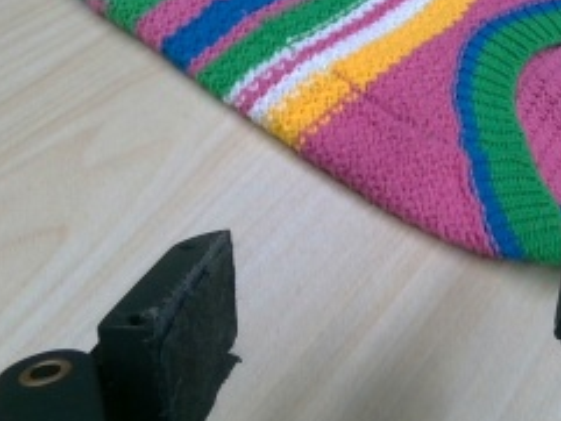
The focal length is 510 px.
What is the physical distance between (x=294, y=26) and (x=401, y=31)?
0.040 metres

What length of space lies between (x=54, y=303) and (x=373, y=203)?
0.313 ft

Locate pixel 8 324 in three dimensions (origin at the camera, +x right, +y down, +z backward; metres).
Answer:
(-0.072, 0.031, -0.145)

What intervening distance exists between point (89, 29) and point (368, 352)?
15.6 cm

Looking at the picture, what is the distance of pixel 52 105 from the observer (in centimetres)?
18.3

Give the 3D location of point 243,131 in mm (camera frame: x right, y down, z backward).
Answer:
(-12, -26, -175)

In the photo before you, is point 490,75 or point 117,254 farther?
point 490,75

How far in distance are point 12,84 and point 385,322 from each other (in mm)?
149

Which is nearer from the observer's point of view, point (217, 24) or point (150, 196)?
point (150, 196)

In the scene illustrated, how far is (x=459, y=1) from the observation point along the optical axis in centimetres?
19.6

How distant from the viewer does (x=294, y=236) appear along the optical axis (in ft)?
0.505

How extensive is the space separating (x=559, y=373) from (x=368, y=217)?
7.1 cm

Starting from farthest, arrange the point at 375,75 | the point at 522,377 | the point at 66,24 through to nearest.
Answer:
the point at 66,24 > the point at 375,75 > the point at 522,377

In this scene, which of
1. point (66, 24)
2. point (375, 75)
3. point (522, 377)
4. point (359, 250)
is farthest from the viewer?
point (66, 24)

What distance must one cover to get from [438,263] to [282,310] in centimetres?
4.8

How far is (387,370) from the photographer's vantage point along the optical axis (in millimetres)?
132

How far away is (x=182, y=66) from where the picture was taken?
18.7 cm

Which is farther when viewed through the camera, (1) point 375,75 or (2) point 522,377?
(1) point 375,75

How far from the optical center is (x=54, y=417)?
60 millimetres

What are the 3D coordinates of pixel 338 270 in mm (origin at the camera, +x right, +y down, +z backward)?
(17, 18, -147)

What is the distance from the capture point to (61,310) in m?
0.146

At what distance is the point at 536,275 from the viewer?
14.2 centimetres

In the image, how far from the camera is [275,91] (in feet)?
0.566
